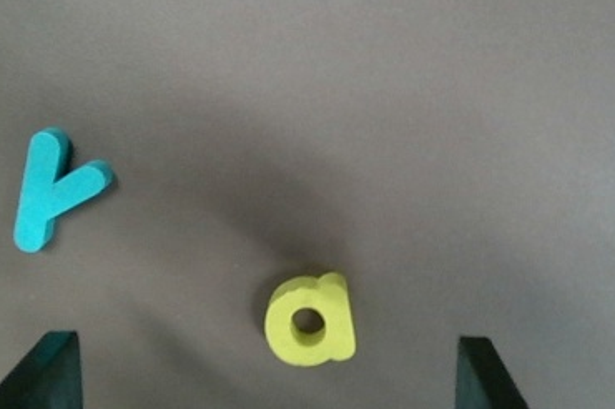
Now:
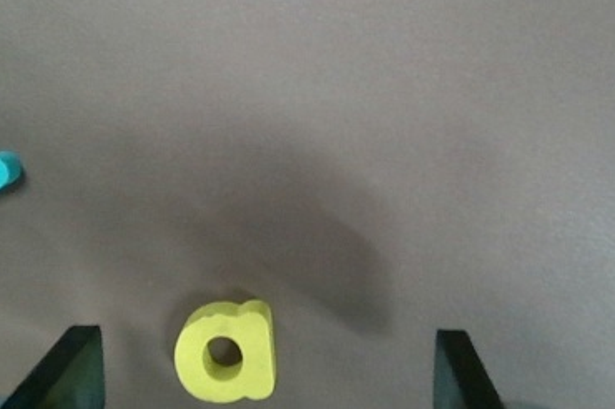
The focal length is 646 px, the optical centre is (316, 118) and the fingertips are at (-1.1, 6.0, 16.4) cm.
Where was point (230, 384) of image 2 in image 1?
[316, 349]
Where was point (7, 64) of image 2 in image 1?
[91, 81]
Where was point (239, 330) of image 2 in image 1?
[320, 300]
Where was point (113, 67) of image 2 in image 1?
[187, 76]
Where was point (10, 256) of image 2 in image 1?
[110, 253]
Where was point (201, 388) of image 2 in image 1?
[291, 354]
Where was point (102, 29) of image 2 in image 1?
[173, 42]
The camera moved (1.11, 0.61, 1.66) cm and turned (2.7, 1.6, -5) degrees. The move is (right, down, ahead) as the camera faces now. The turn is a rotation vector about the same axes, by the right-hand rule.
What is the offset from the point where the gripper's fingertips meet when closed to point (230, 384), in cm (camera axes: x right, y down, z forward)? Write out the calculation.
Same point in image 1: (316, 349)
Lens distortion: small
Without the rotation = (316, 349) rotated by (-2.7, -1.6, 5) degrees = (276, 382)
Shift in x = 276 − 230 = 46 px
Pixels from centre = 276 − 316 = -40 px
Depth = (focal length × move right − pixels from centre × move ahead) / shift = (646 × 1.11 − (-40) × 1.66) / 46 = (717.06 − (-66.4)) / 46 = 783.46 / 46 = 17.0 cm
Right of the camera = (x − centre x) × depth / focal length = (230 − 316) × 17.0 / 646 = -2.3 cm
Down from the camera = (y − centre y) × depth / focal length = (384 − 118) × 17.0 / 646 = 7.0 cm
Offset = (right, down, depth) − fingertips = (-2.3, 7.0, 17.0) − (-1.1, 6.0, 16.4) = (-1.2, 1.0, 0.6) cm
Between the fingers? maybe
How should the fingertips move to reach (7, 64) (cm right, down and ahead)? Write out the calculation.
Same point in image 1: (91, 81)
Lens distortion: small
Without the rotation = (91, 81) rotated by (-2.7, -1.6, 5) degrees = (74, 91)
Shift in x = 74 − 7 = 67 px
Pixels from centre = 74 − 316 = -242 px
Depth = (focal length × move right − pixels from centre × move ahead) / shift = (646 × 1.11 − (-242) × 1.66) / 67 = (717.06 − (-401.72)) / 67 = 1118.78 / 67 = 16.7 cm
Right of the camera = (x − centre x) × depth / focal length = (7 − 316) × 16.7 / 646 = -8.0 cm
Down from the camera = (y − centre y) × depth / focal length = (64 − 118) × 16.7 / 646 = -1.4 cm
Offset = (right, down, depth) − fingertips = (-8.0, -1.4, 16.7) − (-1.1, 6.0, 16.4) = (-6.9, -7.4, 0.3) cm
Between the fingers? no
